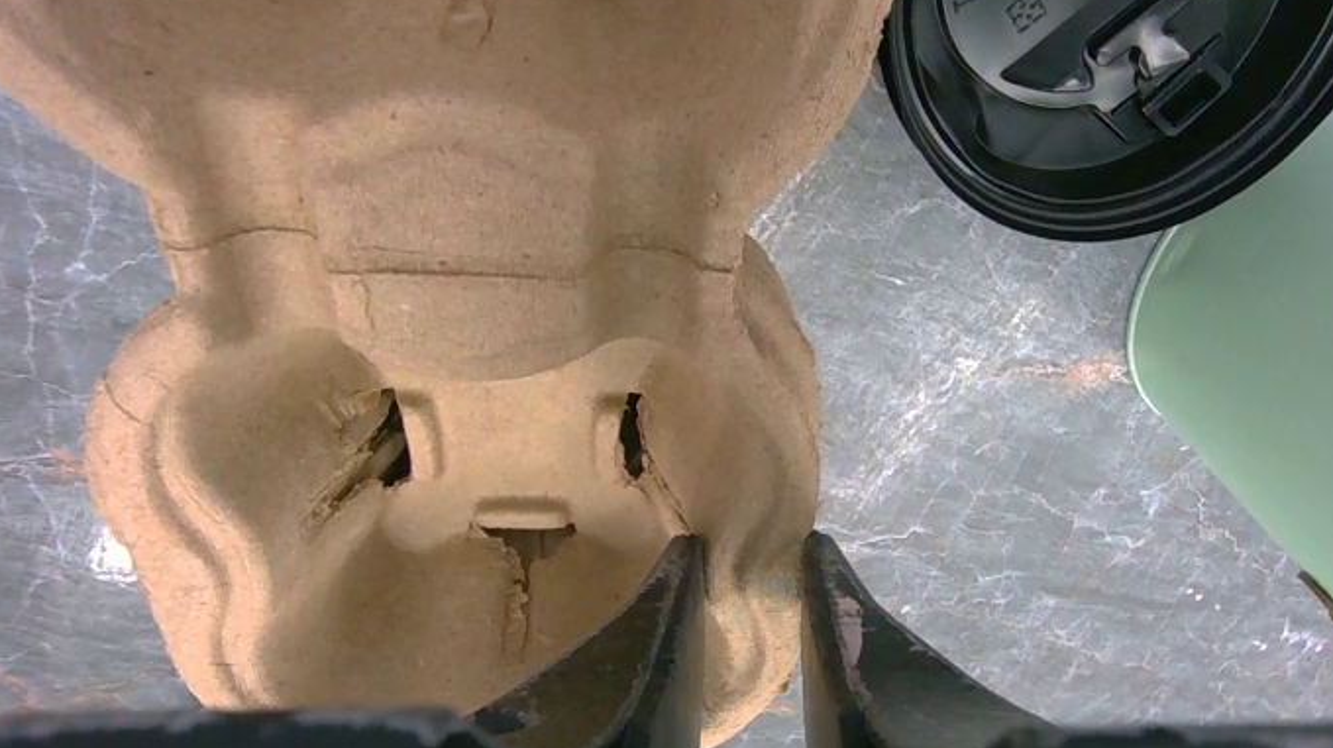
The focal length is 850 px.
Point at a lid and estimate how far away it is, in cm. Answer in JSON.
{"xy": [1106, 95], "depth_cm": 17.1}
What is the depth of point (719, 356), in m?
0.124
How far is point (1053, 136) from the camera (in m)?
0.178
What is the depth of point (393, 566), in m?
0.159
